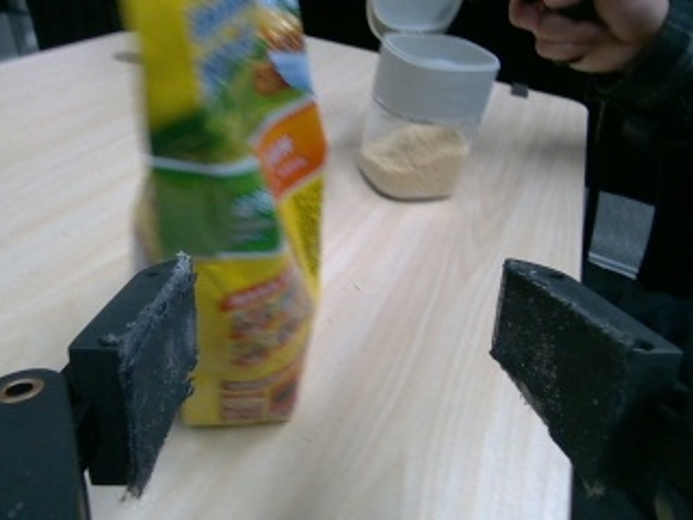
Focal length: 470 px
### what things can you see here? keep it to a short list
printed bag, container of powder, table, gripper jaws, person's hand

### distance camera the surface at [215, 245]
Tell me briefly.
I'd say 0.137m.

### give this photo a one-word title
tabletop

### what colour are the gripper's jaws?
black

